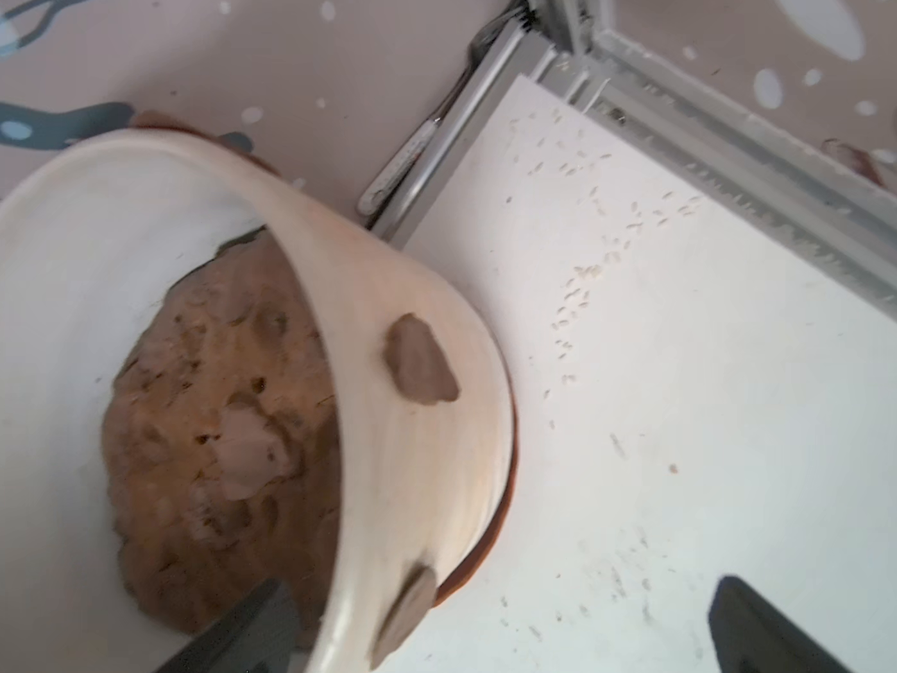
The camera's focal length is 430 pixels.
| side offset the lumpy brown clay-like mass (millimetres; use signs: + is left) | 129 |
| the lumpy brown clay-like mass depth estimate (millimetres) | 196 |
